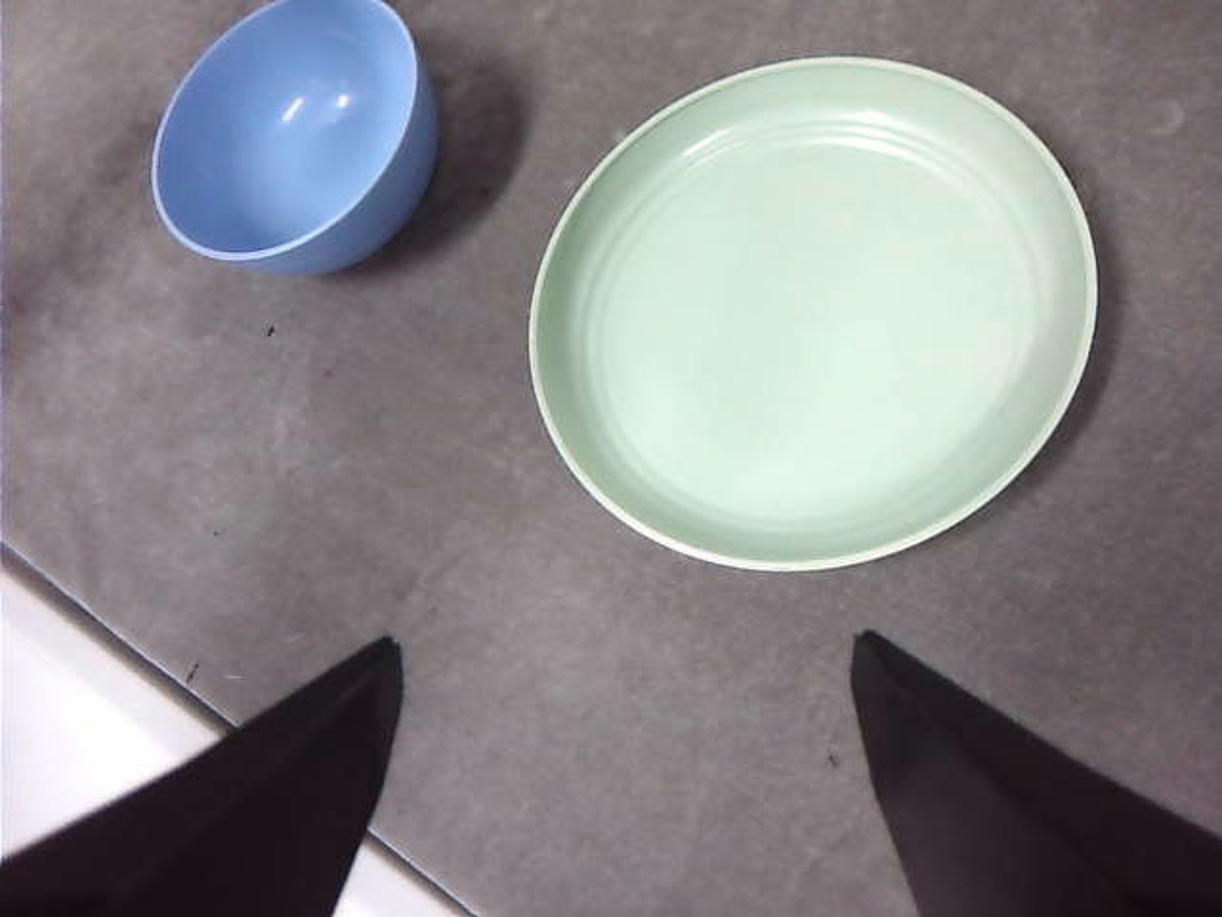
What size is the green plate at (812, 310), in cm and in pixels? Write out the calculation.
Physical size ≈ 19.9 cm
Opposite edges: (531, 313), (1093, 313)
Size in pixels = 1093 - 531 = 562 px
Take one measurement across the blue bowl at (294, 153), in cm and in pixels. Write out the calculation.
Physical size ≈ 13.1 cm
Opposite edges: (157, 136), (436, 136)
Size in pixels = 436 - 157 = 279 px
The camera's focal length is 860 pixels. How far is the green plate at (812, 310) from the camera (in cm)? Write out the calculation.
Distance from the camera = focal length * physical size / size in pixels = 860 * 19.9 / 562 = 30.5 cm
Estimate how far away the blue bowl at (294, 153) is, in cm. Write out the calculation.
Distance from the camera = focal length * physical size / size in pixels = 860 * 13.1 / 279 = 40.4 cm
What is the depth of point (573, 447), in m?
0.324
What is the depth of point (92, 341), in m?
0.447
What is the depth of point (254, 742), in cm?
9.1
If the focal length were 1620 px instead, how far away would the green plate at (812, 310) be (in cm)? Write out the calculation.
Distance from the camera = focal length * physical size / size in pixels = 1620 * 19.9 / 562 = 57.4 cm
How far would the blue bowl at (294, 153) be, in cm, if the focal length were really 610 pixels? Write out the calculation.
Distance from the camera = focal length * physical size / size in pixels = 610 * 13.1 / 279 = 28.6 cm
